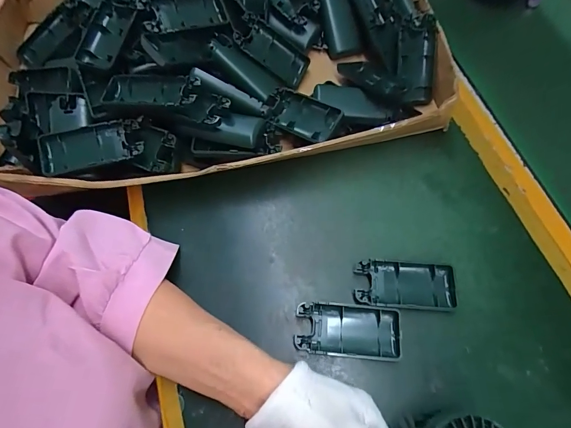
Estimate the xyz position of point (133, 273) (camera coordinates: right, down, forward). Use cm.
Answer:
(-12.7, 5.0, 29.1)

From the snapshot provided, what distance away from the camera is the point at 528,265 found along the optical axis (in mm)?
340

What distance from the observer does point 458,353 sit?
0.315 meters

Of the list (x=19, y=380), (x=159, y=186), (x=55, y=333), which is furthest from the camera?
(x=159, y=186)

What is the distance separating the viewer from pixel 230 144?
36.2 centimetres

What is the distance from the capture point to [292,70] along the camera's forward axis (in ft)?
1.415

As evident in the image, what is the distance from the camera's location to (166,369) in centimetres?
27.5

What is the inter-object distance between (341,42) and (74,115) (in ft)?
1.034

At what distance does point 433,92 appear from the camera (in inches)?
16.08

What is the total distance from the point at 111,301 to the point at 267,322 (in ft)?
0.454

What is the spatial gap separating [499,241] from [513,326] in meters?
0.085

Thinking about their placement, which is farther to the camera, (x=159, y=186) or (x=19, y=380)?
(x=159, y=186)

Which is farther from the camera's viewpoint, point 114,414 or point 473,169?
point 473,169

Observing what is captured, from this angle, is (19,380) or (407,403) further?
(407,403)

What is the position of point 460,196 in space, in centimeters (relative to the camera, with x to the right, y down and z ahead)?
(19.1, -1.9, 37.9)

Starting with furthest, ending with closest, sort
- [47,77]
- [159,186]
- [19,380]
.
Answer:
[47,77], [159,186], [19,380]

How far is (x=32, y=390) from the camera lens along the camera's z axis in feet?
0.660

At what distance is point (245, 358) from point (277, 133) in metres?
0.237

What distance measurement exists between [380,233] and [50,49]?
1.547 ft

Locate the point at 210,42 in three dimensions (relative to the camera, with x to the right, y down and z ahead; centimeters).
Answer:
(-8.6, -19.4, 39.3)

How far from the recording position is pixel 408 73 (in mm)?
417

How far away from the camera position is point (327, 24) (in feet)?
1.408

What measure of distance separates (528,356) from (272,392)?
23.8cm
